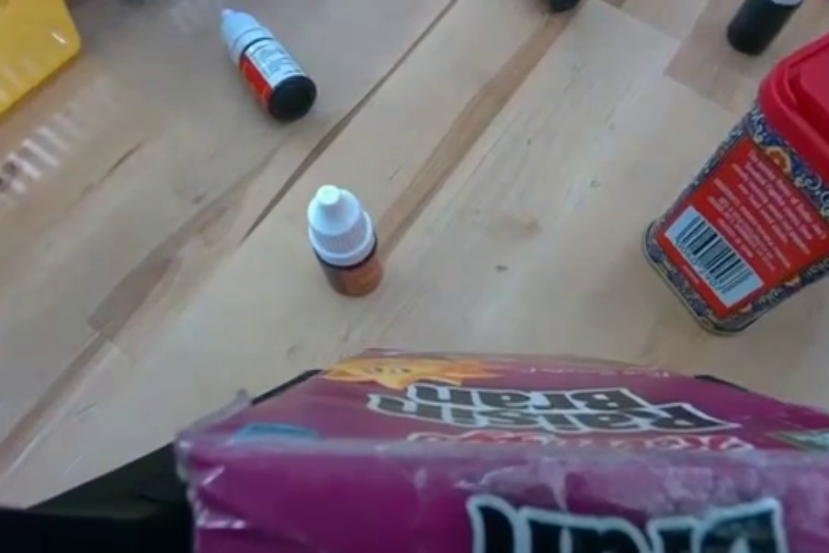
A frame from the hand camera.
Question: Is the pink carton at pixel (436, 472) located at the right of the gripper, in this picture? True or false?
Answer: false

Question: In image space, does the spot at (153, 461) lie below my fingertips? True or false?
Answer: true

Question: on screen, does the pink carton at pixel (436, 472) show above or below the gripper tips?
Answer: below

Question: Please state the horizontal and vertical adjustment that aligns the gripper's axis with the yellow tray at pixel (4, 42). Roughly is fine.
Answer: left 16cm; up 8cm

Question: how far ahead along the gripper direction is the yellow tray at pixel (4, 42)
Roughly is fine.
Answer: 9cm

